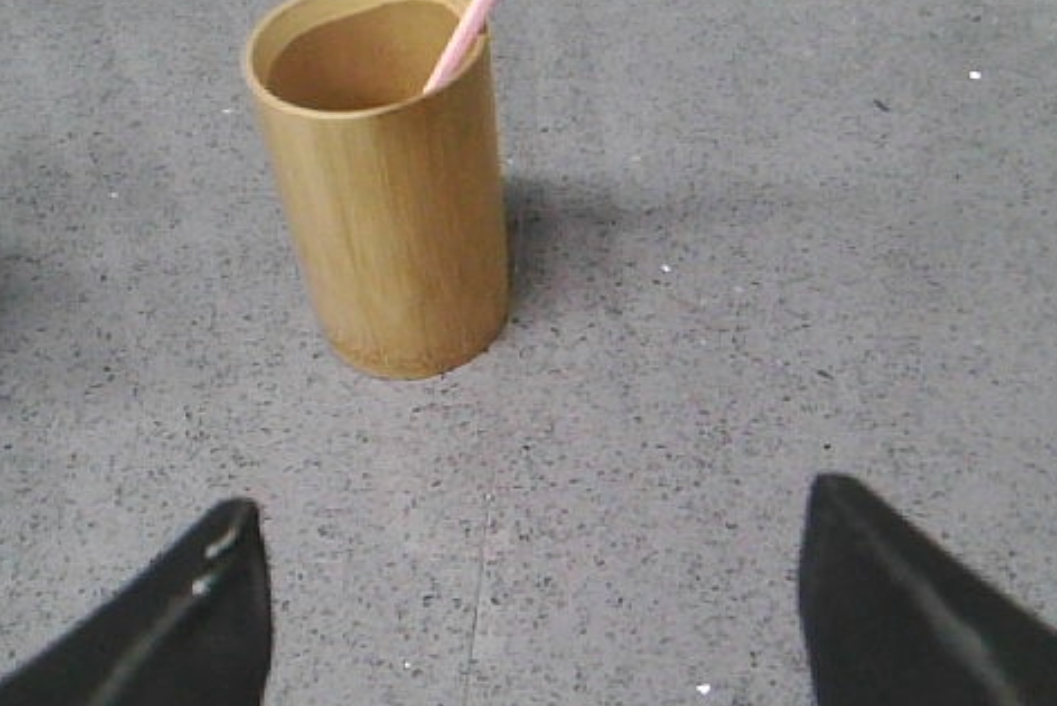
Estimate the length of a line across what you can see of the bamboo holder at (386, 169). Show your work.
Real size ~ 7.4 cm
Edge pixels: (285, 207), (496, 146)
Size in pixels = sqrt((496 - 285)**2 + (207 - 146)**2) = 220 px
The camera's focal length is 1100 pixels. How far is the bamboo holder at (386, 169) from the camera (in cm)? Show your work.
Distance = focal length * real size / size in pixels = 1100 * 7.4 / 220 = 37.0 cm
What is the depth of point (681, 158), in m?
0.515
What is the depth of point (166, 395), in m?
0.428
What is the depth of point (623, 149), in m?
0.523
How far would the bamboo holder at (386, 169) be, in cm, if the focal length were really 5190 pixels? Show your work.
Distance = focal length * real size / size in pixels = 5190 * 7.4 / 220 = 174.6 cm
